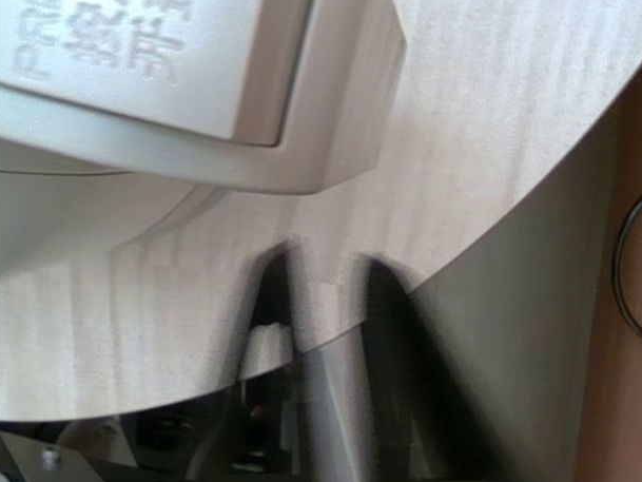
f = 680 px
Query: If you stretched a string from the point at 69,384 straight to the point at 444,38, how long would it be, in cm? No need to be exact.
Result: 19cm
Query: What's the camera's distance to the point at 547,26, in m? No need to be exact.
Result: 0.22m
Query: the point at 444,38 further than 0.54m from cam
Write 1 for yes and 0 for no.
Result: 0
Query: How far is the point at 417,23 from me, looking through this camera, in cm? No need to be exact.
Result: 23cm
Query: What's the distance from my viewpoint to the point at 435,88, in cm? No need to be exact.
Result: 23cm
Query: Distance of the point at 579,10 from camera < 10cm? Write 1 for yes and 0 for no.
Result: 0
